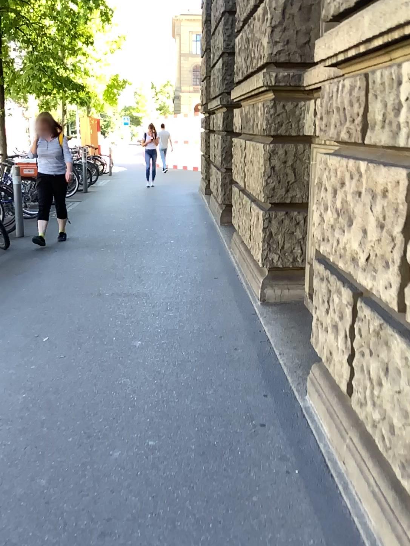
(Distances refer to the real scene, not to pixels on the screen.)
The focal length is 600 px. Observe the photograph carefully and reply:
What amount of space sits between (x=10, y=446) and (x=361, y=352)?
162 cm

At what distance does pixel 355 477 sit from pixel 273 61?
3.00 meters

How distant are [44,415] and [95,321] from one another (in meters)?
1.46

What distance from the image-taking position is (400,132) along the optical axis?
5.87 feet

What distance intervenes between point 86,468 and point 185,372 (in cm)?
109

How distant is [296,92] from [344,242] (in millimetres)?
1981

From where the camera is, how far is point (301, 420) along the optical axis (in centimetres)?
293

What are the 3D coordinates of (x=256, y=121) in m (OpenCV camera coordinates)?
(0.39, -1.16, 4.56)

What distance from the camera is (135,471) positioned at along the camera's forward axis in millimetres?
2534

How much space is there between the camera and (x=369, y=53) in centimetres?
225

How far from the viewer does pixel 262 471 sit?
2.52 m

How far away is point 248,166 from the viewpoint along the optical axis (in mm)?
4846

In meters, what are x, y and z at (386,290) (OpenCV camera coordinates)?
(0.59, 0.06, 1.95)

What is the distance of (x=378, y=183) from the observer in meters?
2.04

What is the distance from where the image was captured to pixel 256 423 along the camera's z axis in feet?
9.58

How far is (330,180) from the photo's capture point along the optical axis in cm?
274

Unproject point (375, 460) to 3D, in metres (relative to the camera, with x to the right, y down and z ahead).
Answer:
(0.60, 0.66, 2.12)

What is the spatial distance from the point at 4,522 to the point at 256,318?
8.27 ft
